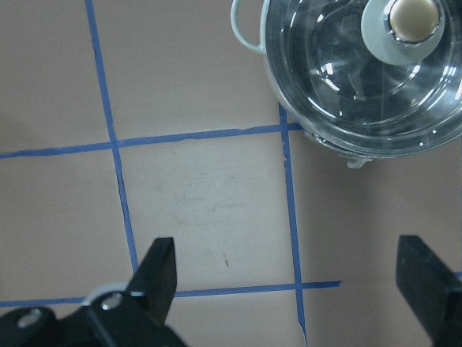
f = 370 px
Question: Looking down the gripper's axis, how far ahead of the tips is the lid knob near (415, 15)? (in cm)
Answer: 15.6 cm.

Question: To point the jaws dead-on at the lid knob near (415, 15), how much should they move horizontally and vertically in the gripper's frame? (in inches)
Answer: Right: 4.2 in, up: 4.7 in.

